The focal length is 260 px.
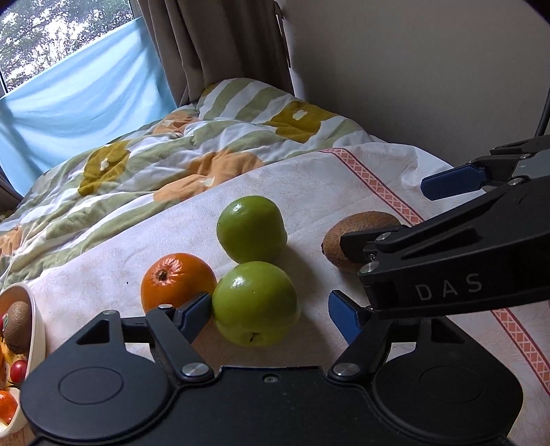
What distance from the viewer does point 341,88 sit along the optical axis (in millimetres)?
905

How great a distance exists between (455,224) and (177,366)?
0.099 metres

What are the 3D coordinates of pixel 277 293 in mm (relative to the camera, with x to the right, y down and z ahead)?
(3, 30, 139)

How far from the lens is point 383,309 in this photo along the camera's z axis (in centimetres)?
7.6

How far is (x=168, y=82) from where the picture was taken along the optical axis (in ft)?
3.269

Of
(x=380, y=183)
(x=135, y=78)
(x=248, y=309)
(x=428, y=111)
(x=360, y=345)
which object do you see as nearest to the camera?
(x=360, y=345)

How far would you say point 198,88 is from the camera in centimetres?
100.0

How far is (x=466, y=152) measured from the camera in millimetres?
533

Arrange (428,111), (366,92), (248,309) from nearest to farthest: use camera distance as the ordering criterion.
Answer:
(248,309), (428,111), (366,92)

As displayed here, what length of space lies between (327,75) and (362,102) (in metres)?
0.231

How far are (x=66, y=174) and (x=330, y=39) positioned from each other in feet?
3.994

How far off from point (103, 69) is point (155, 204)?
3.468 feet

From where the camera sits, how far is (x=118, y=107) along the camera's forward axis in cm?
107.7

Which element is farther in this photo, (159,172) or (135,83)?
(135,83)

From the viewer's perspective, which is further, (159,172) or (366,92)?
(366,92)

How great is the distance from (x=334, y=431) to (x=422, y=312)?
0.044 m

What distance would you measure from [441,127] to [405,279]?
0.764 m

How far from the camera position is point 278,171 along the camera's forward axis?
294mm

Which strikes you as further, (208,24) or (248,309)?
(208,24)

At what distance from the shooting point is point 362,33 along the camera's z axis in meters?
0.629

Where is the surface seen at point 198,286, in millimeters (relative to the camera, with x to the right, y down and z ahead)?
(-48, 32, 163)

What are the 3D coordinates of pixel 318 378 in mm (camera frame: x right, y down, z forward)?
(13, 37, 60)

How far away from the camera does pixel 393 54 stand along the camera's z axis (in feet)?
1.904
